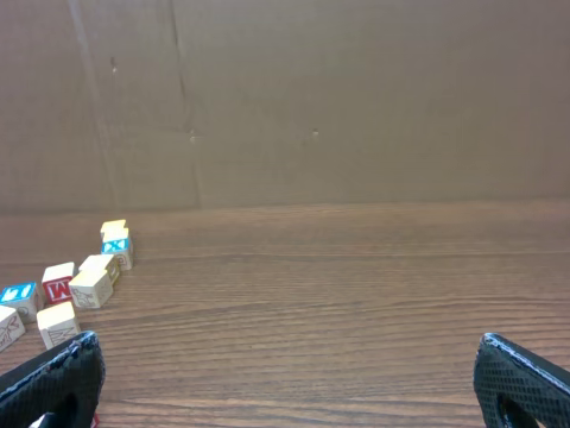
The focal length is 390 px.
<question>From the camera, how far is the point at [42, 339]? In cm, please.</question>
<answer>37.7 cm or so.</answer>
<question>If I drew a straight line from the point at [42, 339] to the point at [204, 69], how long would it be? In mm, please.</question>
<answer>Close to 398 mm.</answer>
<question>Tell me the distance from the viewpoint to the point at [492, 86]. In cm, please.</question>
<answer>That's 55.0 cm.</answer>
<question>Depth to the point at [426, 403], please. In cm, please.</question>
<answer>Roughly 28.9 cm from the viewpoint.</answer>
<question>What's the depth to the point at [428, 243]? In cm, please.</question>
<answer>About 50.3 cm from the camera.</answer>
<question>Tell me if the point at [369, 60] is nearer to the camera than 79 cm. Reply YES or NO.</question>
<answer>YES</answer>
